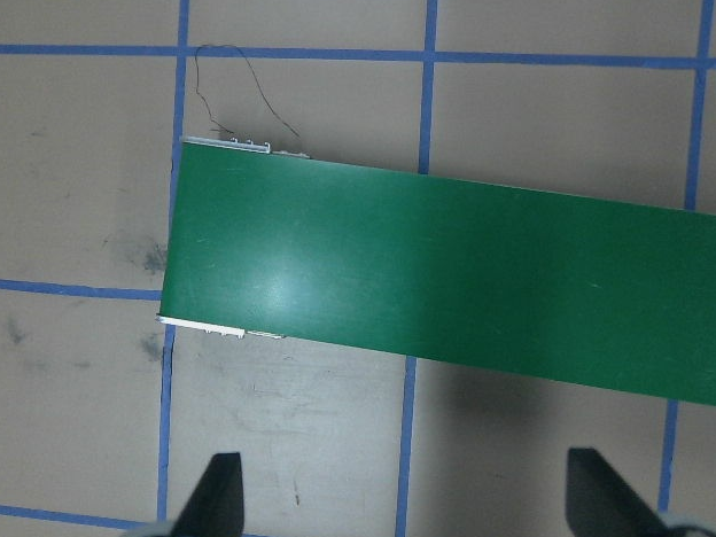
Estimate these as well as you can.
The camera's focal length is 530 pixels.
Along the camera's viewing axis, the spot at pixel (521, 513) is 50 centimetres out.
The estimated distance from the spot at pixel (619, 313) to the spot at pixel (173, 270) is 37 centimetres.
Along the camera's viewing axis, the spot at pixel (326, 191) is 44 centimetres out.
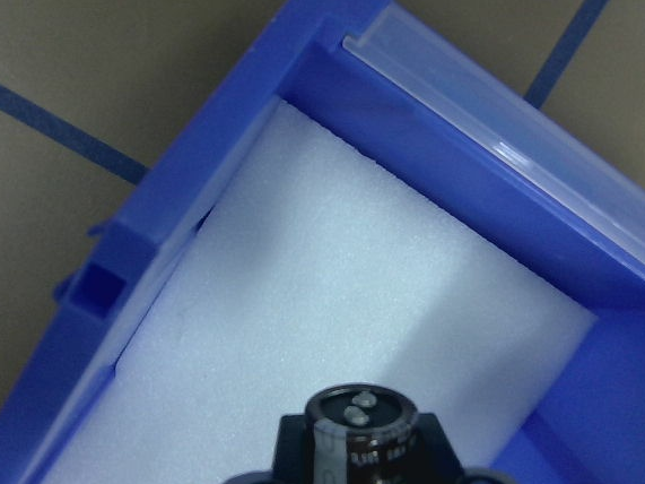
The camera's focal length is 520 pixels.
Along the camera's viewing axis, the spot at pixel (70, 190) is 24 centimetres out.
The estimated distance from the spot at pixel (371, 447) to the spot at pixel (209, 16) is 20 centimetres.
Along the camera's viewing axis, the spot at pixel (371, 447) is 12 centimetres out.
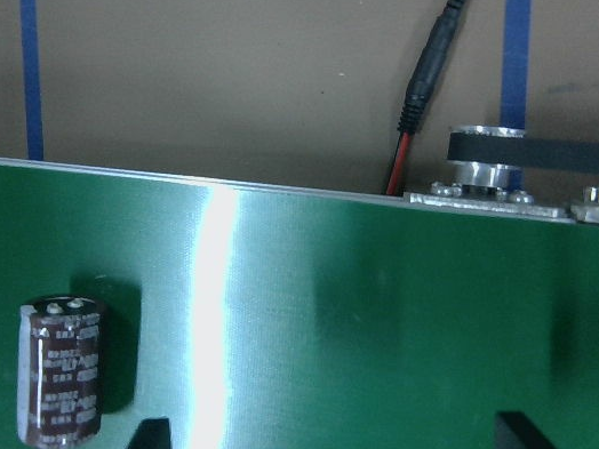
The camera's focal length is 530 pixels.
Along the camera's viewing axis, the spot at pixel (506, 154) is 19 centimetres out.
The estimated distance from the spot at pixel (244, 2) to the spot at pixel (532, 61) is 13 centimetres.
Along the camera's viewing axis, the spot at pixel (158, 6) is 26 centimetres out.
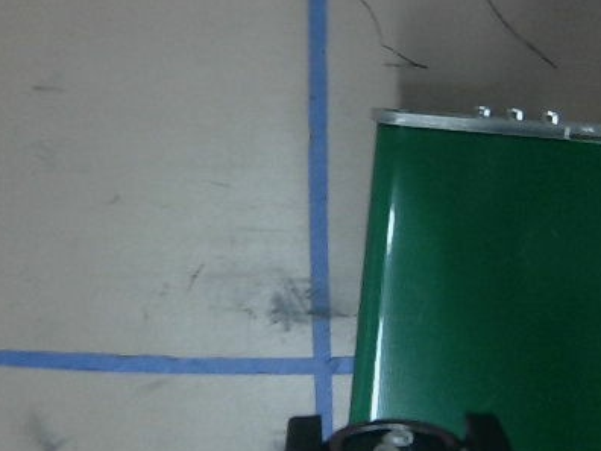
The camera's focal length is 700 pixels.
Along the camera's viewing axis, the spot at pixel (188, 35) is 37 centimetres out.
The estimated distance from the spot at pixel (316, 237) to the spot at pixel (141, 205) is 10 centimetres.
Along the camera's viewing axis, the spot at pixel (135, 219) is 39 centimetres out.
